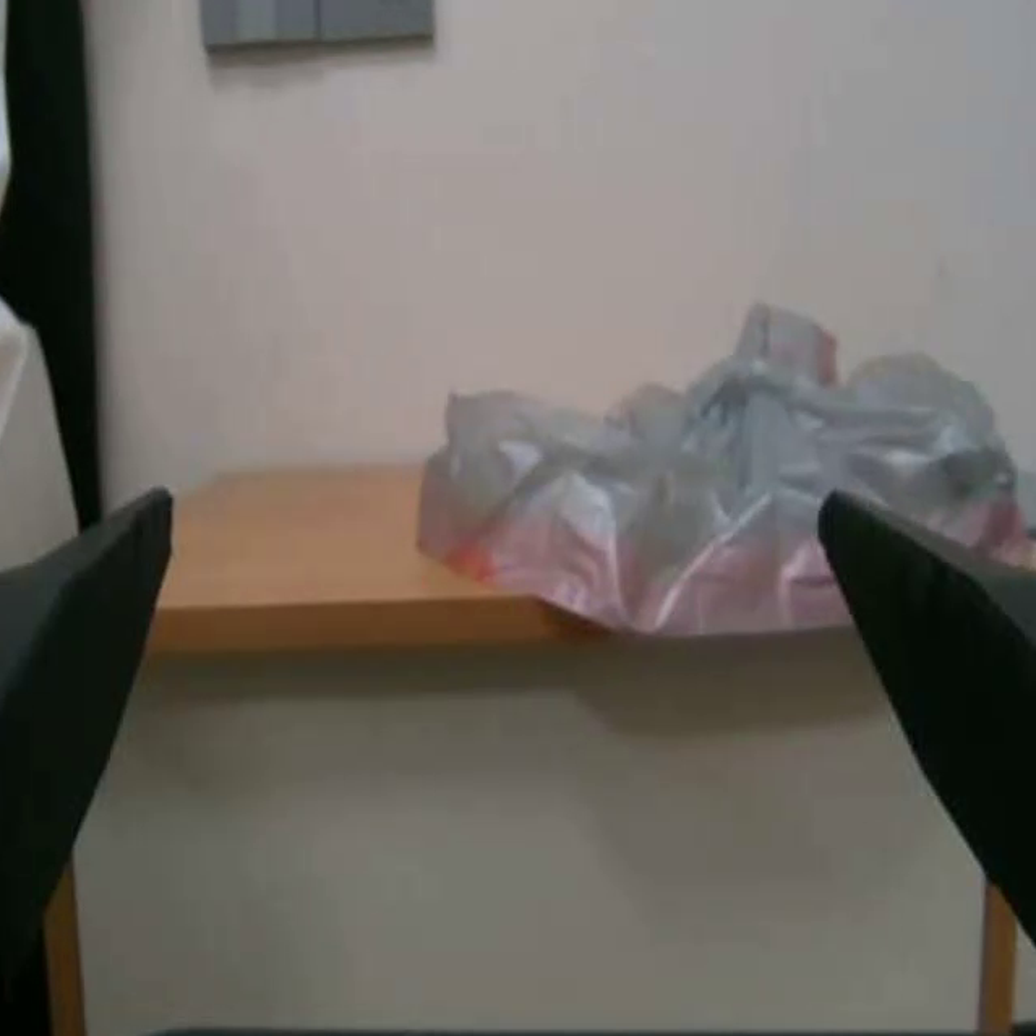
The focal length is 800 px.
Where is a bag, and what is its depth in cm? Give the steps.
Pixel: (697, 500)
Edge pixels: (453, 568), (990, 407)
Span in the image = sqrt((990 - 453)^2 + (568 - 407)^2) = 561 px
True span: about 19.8 cm
Depth = focal length * true span / span in the image = 800 * 19.8 / 561 = 28.2 cm
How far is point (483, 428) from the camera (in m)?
0.311
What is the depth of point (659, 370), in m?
0.614
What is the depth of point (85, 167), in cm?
57.3
